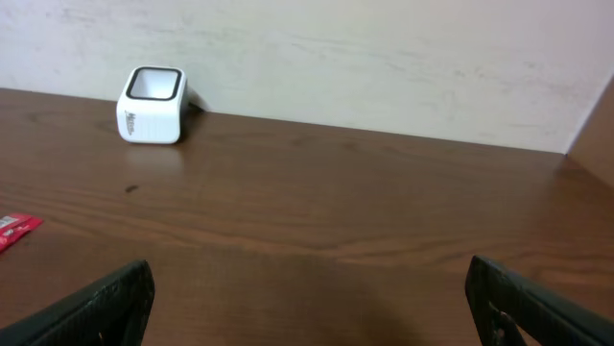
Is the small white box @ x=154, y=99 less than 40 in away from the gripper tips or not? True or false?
True.
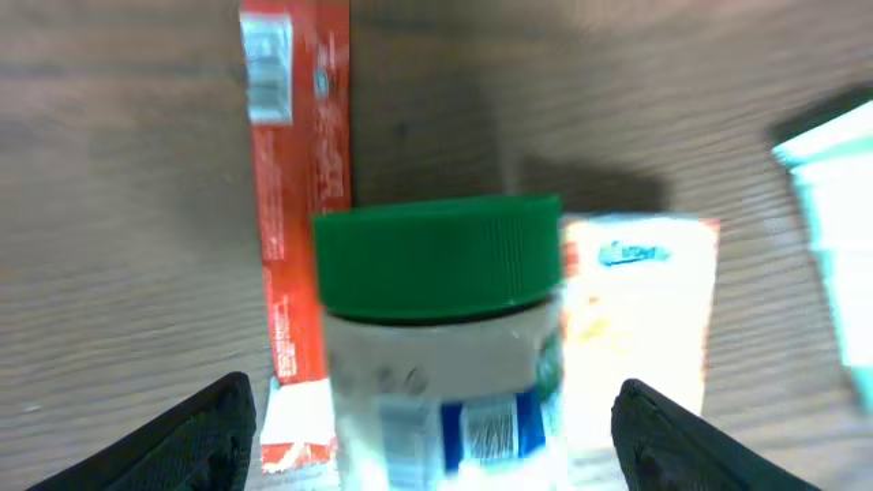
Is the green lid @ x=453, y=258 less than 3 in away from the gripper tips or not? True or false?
True.
